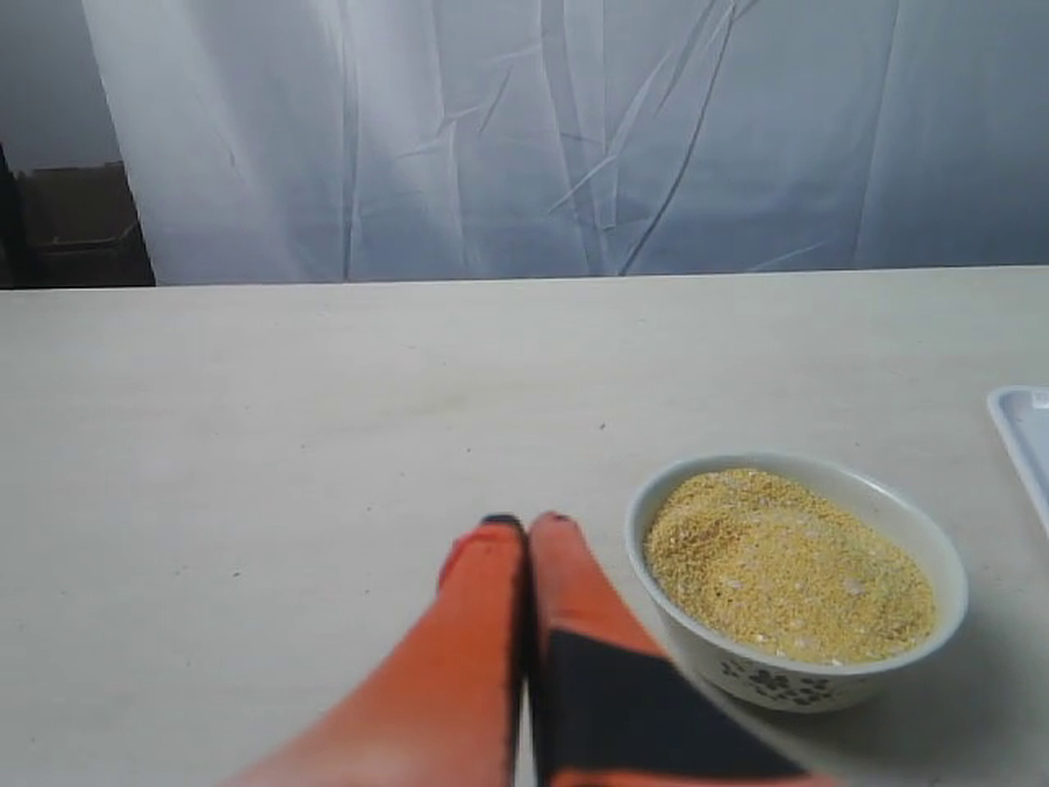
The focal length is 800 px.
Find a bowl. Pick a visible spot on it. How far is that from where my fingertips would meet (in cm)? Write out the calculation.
Where the fingertips would meet: pixel (533, 572), depth ~ 12.0 cm
Bowl: pixel (762, 679), depth ~ 27.9 cm
Forward = object depth - fingertip depth = 27.9 - 12.0 = 15.9 cm
Right of the fingertips ~ 8.1 cm
Down from the fingertips ~ 7.9 cm
Distance = sqrt(forward**2 + right**2 + down**2) = sqrt(15.9**2 + 8.1**2 + 7.9**2) = 19.5 cm
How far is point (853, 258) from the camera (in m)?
0.81
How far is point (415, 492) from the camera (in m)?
0.44
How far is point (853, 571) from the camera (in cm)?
31.0
